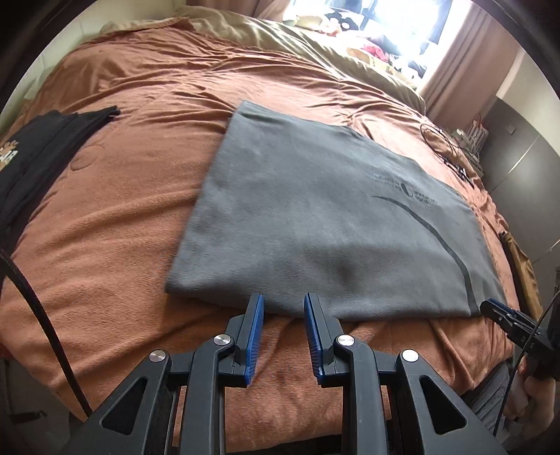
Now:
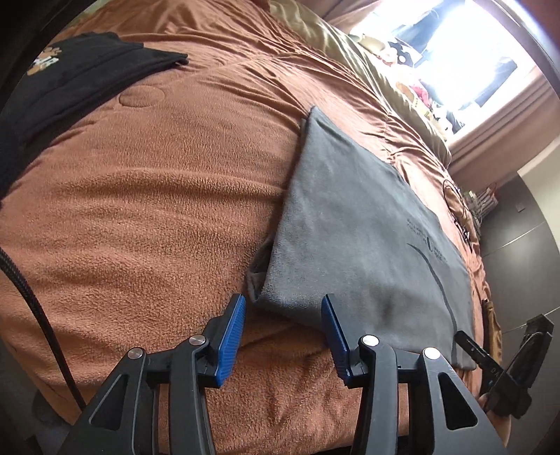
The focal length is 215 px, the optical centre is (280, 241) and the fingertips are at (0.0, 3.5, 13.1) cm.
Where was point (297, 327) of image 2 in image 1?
[221, 308]
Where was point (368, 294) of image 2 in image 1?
[303, 260]
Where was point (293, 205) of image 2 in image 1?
[203, 199]
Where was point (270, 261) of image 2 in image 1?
[177, 254]
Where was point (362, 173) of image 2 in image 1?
[300, 144]
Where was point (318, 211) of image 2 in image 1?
[238, 195]
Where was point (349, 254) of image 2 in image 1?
[278, 226]
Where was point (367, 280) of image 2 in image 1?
[301, 245]
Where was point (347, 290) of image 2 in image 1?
[268, 261]
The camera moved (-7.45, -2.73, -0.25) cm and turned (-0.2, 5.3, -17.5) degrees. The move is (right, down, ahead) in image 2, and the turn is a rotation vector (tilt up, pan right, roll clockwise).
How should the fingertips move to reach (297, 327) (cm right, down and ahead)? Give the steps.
In image 1: (221, 308)
Lens distortion: small
Without the rotation = (221, 308) rotated by (0.2, -5.3, 17.5) degrees = (181, 285)
Disparity in x = 181 − 297 = -116 px
Pixels from centre = 181 − 280 = -99 px
Depth = (focal length × move right − pixels from centre × move ahead) / disparity = (215 × (-7.45) − (-99) × (-0.25)) / (-116) = (-1601.75 − 24.75) / (-116) = -1626.5 / (-116) = 14.0 cm
Right of the camera ≈ 1.2 cm
Down from the camera ≈ 5.9 cm
Offset = (right, down, depth) − fingertips = (1.2, 5.9, 14.0) − (0.0, 3.5, 13.1) = (1.2, 2.4, 0.9) cm
If I closed now, would that point be between the fingertips? no
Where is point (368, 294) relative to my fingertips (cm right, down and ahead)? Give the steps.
In image 1: (303, 260)
Lens distortion: small
Without the rotation = (303, 260) rotated by (0.2, -5.3, 17.5) degrees = (277, 262)
Disparity in x = 277 − 368 = -91 px
Pixels from centre = 277 − 280 = -3 px
Depth = (focal length × move right − pixels from centre × move ahead) / disparity = (215 × (-7.45) − (-3) × (-0.25)) / (-91) = (-1601.75 − 0.75) / (-91) = -1602.5 / (-91) = 17.6 cm
Right of the camera ≈ 7.8 cm
Down from the camera ≈ 4.8 cm
Offset = (right, down, depth) − fingertips = (7.8, 4.8, 17.6) − (0.0, 3.5, 13.1) = (7.8, 1.3, 4.5) cm
If I closed now, would that point be between the fingertips? no
